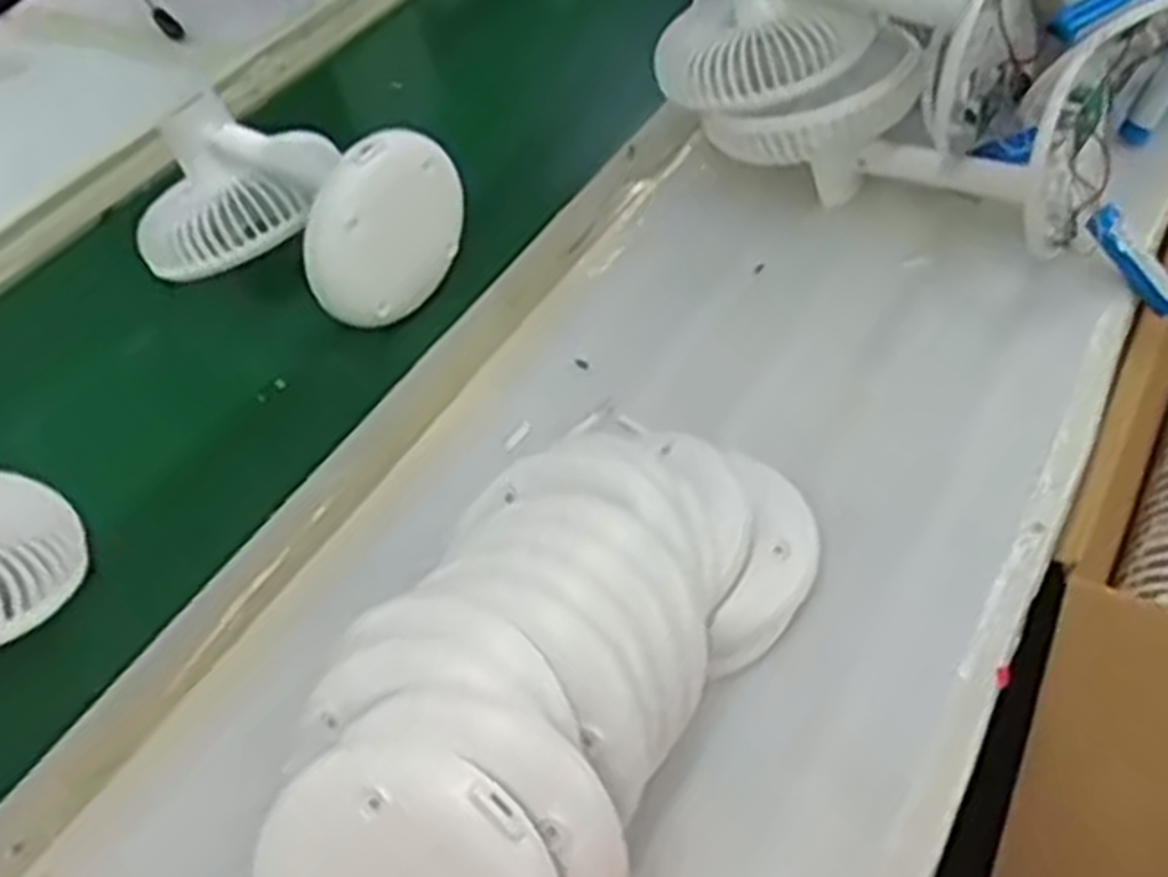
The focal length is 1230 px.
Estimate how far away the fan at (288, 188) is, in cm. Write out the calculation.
Endpoints: (162, 134), (466, 209)
Physical span ≈ 18.5 cm
Span in pixels = √((466 - 162)² + (209 - 134)²) = 313 px
Depth = focal length · physical span / span in pixels = 1230 · 18.5 / 313 = 72.7 cm
